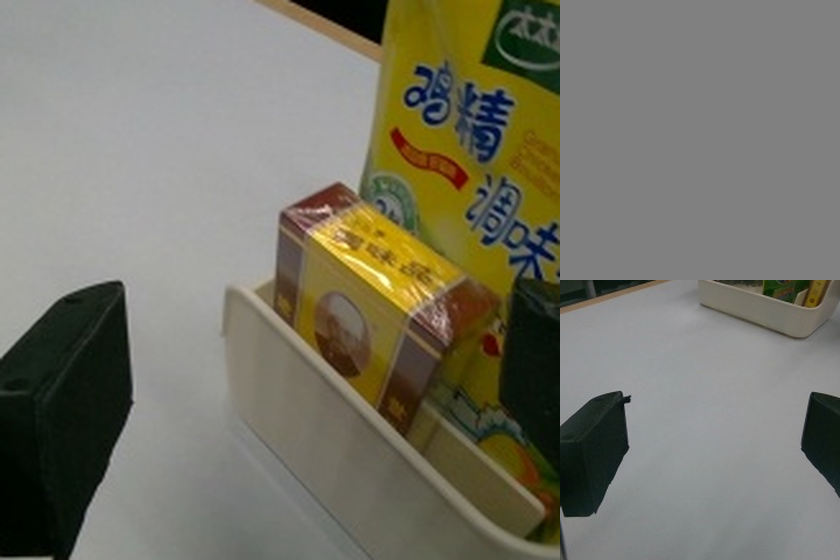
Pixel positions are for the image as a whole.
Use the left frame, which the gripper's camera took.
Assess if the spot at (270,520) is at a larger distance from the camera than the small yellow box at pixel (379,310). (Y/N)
Y

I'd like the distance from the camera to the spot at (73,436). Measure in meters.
0.073 meters or so.

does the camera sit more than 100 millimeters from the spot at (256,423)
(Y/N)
Y

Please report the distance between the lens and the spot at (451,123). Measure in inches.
The camera is 7.1 inches from the spot at (451,123).

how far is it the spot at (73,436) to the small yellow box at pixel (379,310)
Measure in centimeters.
Around 8.9 centimeters, point to point.

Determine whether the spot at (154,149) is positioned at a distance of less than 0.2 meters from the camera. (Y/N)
N

